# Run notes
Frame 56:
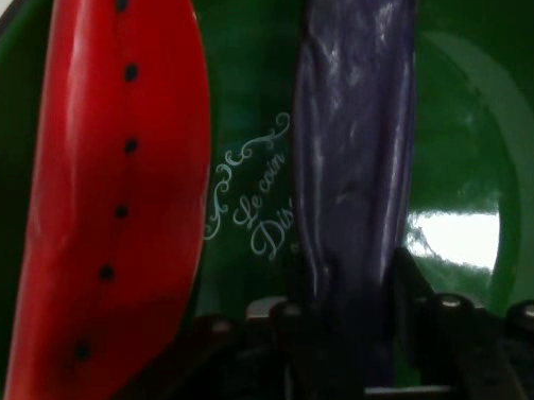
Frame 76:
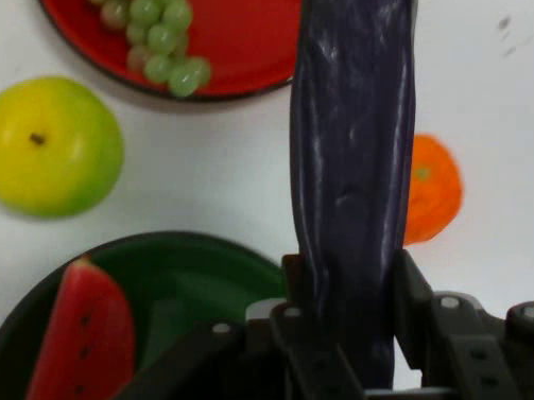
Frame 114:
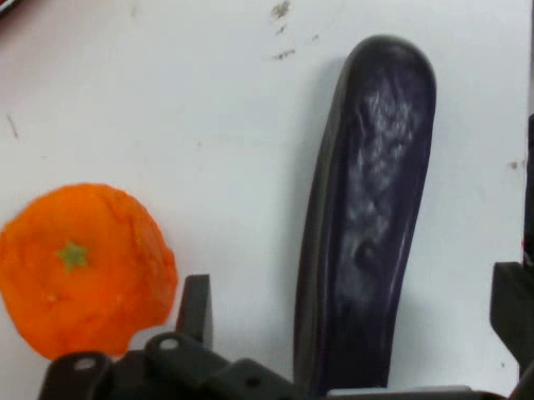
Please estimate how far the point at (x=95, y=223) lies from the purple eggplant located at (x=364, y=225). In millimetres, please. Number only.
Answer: 93
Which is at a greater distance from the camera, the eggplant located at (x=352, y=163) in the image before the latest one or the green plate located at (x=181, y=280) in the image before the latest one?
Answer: green plate
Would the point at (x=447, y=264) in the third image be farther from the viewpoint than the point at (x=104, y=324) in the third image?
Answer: yes
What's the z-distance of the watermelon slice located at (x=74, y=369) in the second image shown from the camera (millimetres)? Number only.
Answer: 322
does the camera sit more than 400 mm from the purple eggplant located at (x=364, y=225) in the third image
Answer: no
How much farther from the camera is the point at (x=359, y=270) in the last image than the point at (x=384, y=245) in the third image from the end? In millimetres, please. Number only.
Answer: 40
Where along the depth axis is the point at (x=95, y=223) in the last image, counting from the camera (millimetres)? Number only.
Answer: 203
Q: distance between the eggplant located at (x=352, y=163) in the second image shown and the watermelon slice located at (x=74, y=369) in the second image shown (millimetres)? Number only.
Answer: 209
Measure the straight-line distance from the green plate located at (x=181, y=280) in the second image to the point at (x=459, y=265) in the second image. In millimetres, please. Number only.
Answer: 169
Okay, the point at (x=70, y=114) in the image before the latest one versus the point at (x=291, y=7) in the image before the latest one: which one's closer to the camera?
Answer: point at (x=70, y=114) in the image before the latest one
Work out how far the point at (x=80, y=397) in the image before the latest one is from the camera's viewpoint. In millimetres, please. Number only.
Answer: 329
